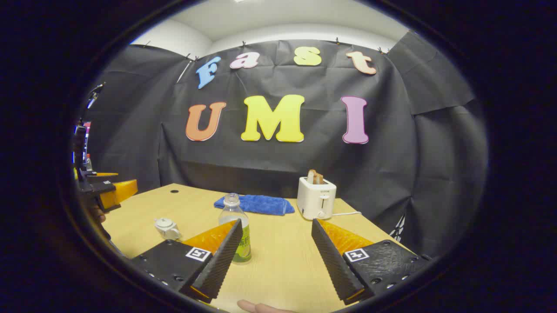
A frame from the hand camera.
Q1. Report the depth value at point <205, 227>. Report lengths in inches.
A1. Looks like 15.0 in.

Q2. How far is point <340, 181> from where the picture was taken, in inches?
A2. Its depth is about 28.3 in.

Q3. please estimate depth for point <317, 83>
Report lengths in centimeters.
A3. Point <317, 83> sits about 72.3 cm away.

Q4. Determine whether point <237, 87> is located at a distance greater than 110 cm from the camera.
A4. no

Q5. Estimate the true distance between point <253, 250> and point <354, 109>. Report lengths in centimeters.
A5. Straight line: 85.0 cm.

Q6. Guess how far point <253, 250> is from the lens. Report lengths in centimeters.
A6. The camera is 30.3 cm from point <253, 250>.

